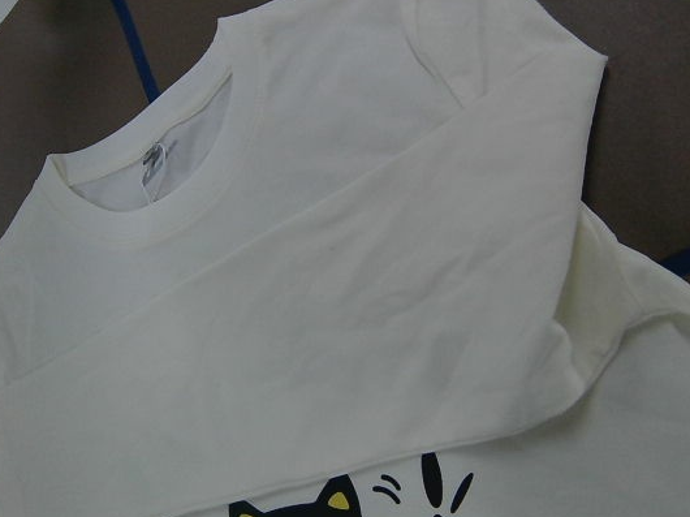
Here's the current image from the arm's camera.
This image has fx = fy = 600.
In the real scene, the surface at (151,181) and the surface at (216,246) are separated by 3 in, point to point.
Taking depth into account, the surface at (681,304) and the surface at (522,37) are 6 in apart.
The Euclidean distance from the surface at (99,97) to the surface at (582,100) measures 13 in.
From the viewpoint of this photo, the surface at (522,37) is 12 in away.
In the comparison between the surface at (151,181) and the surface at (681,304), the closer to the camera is the surface at (681,304).
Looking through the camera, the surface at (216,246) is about 15 in away.
